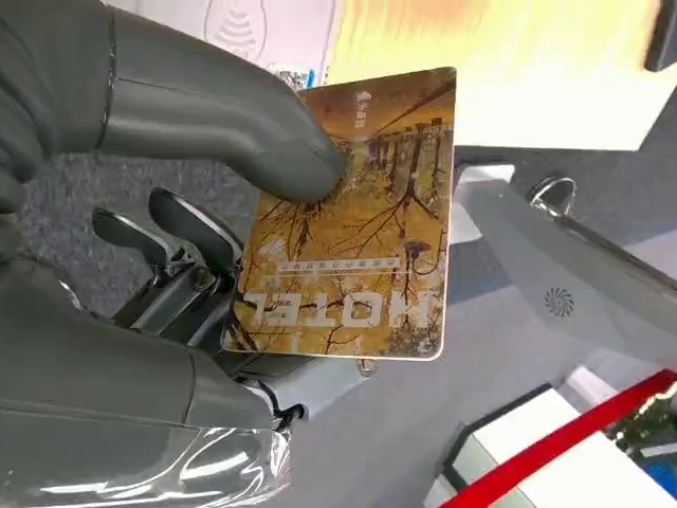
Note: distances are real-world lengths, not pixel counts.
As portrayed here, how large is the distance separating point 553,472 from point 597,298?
2349 mm

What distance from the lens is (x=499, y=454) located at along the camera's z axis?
3.16 meters

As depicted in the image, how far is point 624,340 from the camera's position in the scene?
1211mm

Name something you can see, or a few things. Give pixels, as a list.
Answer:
- sensor (270, 32)
- golden hotel card (354, 222)

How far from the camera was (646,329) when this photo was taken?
1.16 meters

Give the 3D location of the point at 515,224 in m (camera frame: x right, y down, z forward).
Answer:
(0.571, -0.094, 1.476)

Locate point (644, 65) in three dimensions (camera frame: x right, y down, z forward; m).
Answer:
(0.283, -0.175, 0.421)

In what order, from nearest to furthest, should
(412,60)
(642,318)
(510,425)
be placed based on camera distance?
(412,60) < (642,318) < (510,425)

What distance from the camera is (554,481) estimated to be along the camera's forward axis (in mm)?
2986

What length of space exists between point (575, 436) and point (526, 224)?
0.71 m

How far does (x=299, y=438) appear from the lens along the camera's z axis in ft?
6.91

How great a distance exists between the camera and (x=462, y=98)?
0.32 metres

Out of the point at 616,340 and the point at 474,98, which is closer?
the point at 474,98

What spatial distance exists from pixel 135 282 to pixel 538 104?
1.01 metres

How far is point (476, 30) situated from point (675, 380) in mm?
1223

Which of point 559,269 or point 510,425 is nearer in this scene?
point 559,269

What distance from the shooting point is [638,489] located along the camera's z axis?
10.032 feet

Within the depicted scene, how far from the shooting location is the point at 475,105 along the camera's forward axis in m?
0.33
